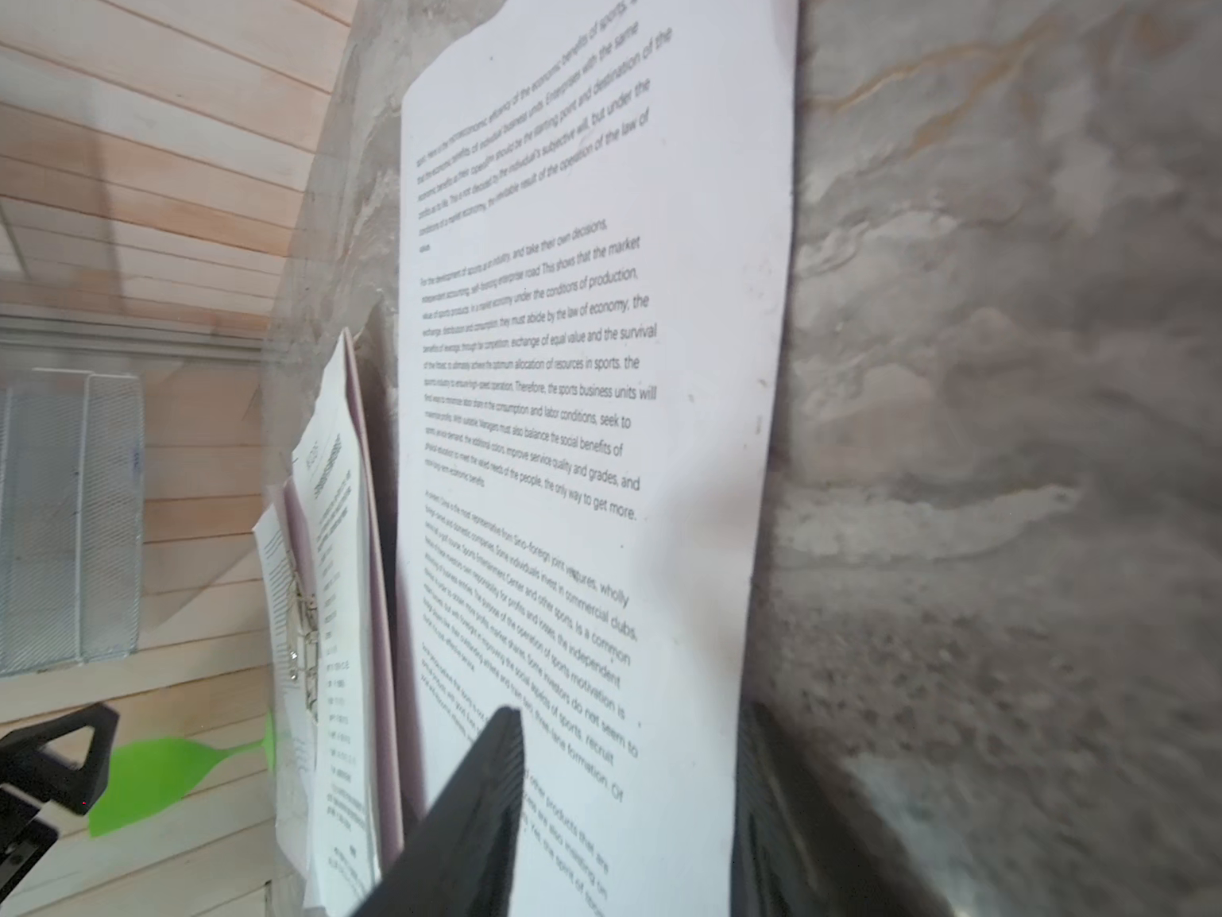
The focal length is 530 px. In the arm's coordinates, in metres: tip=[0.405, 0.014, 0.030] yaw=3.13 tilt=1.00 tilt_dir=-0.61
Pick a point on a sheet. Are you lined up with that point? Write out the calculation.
Sheet: pixel (601, 124)
Going straight down, the gripper lands at: (700, 702)
Gap right in the picture ≈ -0.029 m
Gap up in the picture ≈ 0.122 m
Picture right, in the arm's axes = (cos(yaw), sin(yaw)) = (cos(3.13), sin(3.13)) = (-1.000, 0.012)
Picture up, in the arm's axes = (-sin(yaw), cos(yaw)) = (-0.012, -1.000)
Move = gap right × picture right + gap up × picture up = -0.029 × (-1.000, 0.012) + 0.122 × (-0.012, -1.000) = (0.028, -0.122) m
Target = tip + move = (0.405, 0.014) + (0.028, -0.122) = (0.433, -0.108) m
Distance to move = √(0.028² + (-0.122)²) = 0.125 m
Lined up (within 0.02 m)? 0.125 ≥ 0.02, so no
